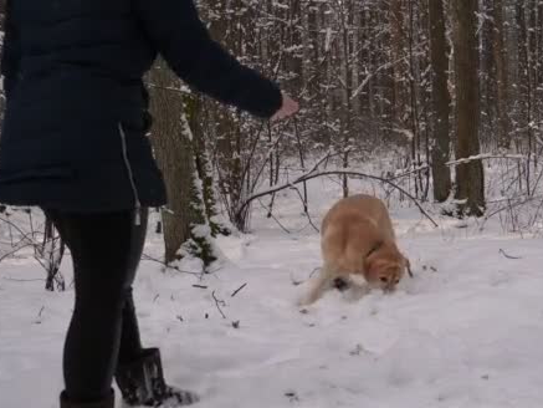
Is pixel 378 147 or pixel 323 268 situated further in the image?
pixel 378 147

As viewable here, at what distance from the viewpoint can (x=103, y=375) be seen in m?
1.94

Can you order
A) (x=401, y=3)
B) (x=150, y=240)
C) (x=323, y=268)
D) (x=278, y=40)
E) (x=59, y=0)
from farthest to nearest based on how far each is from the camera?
(x=401, y=3)
(x=278, y=40)
(x=150, y=240)
(x=323, y=268)
(x=59, y=0)

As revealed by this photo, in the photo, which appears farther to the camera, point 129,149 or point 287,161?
point 287,161

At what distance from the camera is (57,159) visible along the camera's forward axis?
68.3 inches

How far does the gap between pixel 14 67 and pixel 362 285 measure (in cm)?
305

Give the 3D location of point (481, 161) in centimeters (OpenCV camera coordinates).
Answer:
(284, -58, 812)

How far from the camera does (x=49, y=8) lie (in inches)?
70.9

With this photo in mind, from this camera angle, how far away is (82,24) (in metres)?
1.78

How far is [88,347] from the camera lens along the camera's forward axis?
6.29ft

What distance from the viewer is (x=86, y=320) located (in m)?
1.93

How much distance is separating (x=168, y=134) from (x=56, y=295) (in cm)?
149

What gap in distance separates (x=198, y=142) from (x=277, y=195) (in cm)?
623

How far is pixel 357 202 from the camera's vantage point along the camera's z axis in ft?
16.4

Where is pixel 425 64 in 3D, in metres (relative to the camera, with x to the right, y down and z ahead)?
(3.12, -2.83, 12.22)

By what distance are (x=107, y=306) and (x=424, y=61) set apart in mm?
11427

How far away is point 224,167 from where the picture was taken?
7.88 metres

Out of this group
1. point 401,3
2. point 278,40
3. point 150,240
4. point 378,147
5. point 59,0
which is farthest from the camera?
point 378,147

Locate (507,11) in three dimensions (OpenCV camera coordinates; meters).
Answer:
(11.76, -9.57, 29.87)

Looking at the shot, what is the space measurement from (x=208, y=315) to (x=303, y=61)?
1209 cm

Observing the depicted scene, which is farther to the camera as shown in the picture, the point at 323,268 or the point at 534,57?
the point at 534,57

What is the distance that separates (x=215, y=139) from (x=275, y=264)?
3289mm

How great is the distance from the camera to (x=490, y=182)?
11014 millimetres
